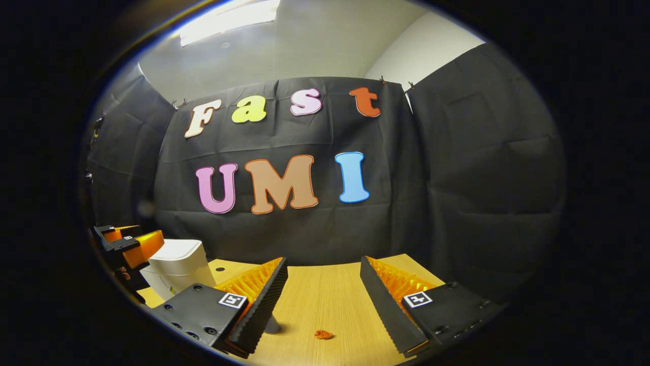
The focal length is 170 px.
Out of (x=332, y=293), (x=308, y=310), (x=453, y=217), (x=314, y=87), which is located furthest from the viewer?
(x=314, y=87)

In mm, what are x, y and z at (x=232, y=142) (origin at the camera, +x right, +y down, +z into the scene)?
(-500, -377, 833)

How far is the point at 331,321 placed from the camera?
355 millimetres

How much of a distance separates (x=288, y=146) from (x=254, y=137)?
220mm

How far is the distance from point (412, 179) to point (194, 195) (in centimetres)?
131.9

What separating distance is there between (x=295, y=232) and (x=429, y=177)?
92.6 cm

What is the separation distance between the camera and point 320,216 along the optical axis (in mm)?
861

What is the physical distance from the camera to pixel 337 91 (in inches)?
35.65

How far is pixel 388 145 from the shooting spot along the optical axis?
90.6cm

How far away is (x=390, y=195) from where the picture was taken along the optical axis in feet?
2.932

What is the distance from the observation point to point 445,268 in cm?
76.9

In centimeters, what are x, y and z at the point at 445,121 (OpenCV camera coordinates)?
(79.6, -55.2, 71.0)

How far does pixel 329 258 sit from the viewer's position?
33.66 inches

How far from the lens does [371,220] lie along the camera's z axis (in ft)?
2.878

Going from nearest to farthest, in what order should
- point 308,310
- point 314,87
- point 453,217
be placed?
point 308,310
point 453,217
point 314,87

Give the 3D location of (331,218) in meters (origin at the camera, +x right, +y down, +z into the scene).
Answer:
(0.070, 0.110, 0.864)

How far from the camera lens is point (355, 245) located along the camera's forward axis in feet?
2.842

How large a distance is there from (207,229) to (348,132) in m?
1.037

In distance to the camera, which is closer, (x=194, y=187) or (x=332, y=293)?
(x=332, y=293)

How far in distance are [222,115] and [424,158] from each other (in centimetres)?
138.0

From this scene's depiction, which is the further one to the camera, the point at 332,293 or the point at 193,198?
the point at 193,198

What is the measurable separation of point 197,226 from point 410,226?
50.20 inches

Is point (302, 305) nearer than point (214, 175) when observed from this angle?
Yes
